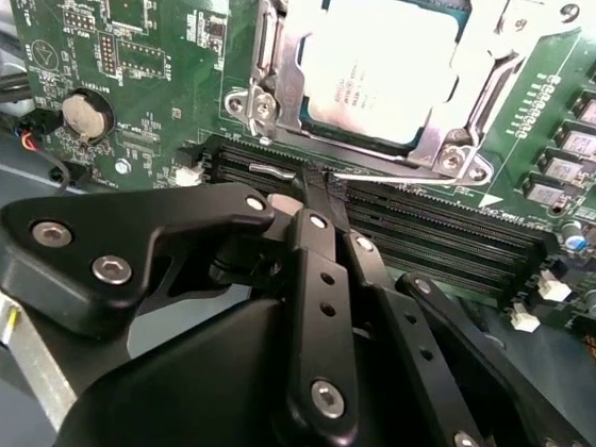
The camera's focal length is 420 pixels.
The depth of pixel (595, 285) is 0.17 m.
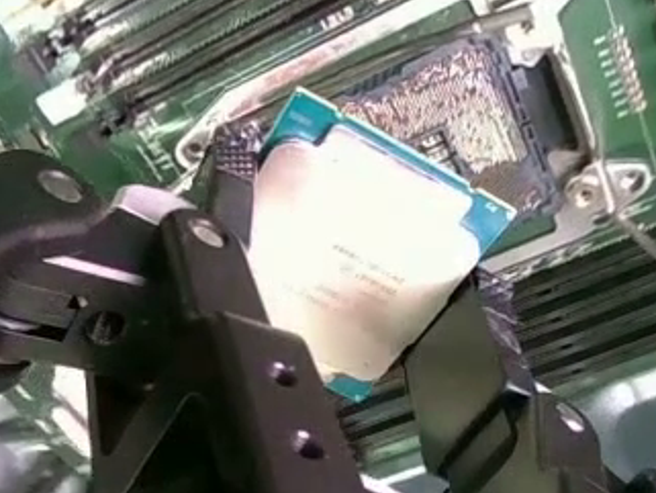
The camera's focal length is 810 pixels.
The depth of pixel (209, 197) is 0.13 m.
